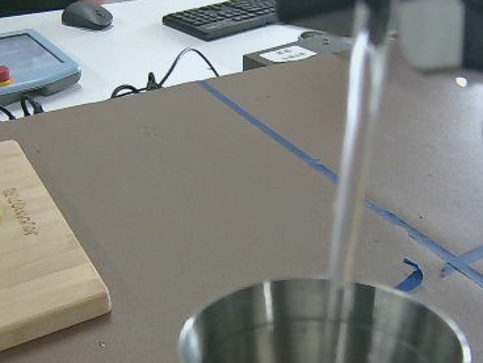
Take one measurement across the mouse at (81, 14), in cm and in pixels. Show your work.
Real span ≈ 9.3 cm
Edges: (63, 11), (111, 19)
Apparent span = sqrt((111 - 63)^2 + (19 - 11)^2) = 49 px
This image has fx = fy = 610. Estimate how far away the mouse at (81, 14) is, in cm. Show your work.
Distance from the camera = focal length * real span / apparent span = 610 * 9.3 / 49 = 115.8 cm
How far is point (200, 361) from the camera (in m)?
0.190
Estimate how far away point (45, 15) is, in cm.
125.1
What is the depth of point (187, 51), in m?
1.103
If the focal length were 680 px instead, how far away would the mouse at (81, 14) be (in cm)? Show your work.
Distance from the camera = focal length * real span / apparent span = 680 * 9.3 / 49 = 129.1 cm
